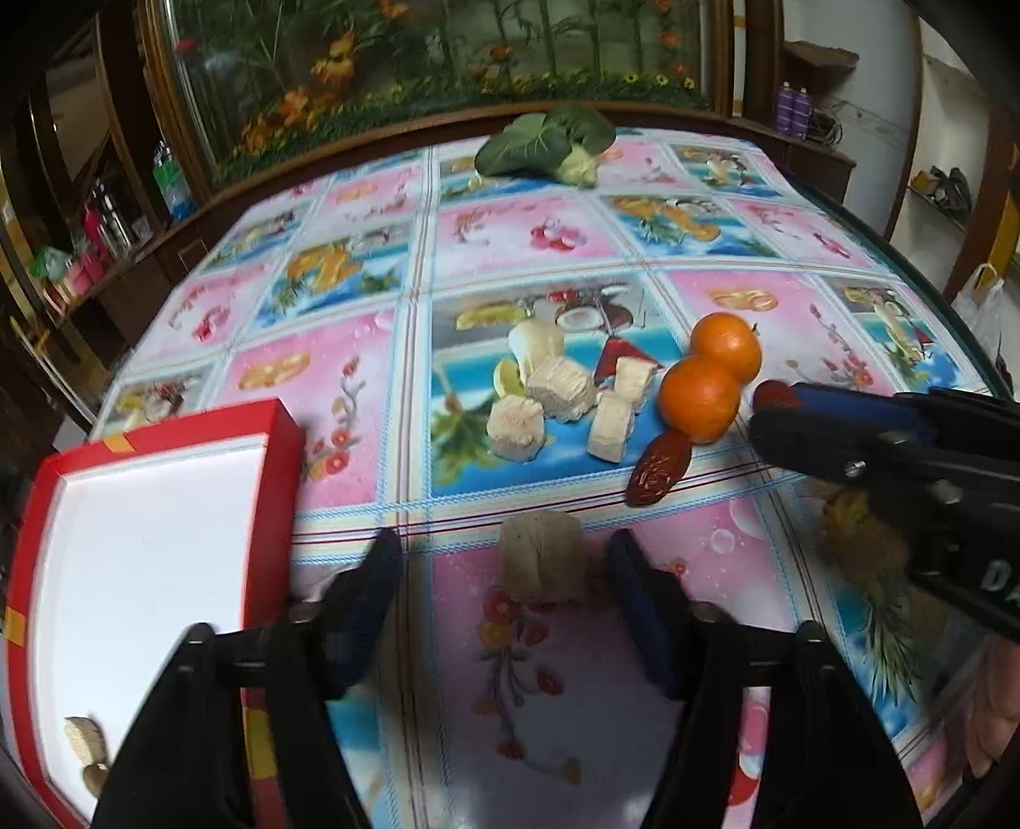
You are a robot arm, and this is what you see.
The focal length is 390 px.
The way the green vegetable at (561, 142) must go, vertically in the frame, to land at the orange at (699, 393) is down.
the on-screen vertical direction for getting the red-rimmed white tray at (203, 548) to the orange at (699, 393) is up
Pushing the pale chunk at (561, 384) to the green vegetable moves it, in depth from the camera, farther
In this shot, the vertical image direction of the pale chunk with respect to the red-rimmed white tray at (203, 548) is up.
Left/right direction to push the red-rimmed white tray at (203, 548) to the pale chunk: right.
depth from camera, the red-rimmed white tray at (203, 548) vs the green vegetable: closer
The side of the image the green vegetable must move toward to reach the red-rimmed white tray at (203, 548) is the left.
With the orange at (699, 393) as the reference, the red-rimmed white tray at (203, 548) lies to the left in the picture.
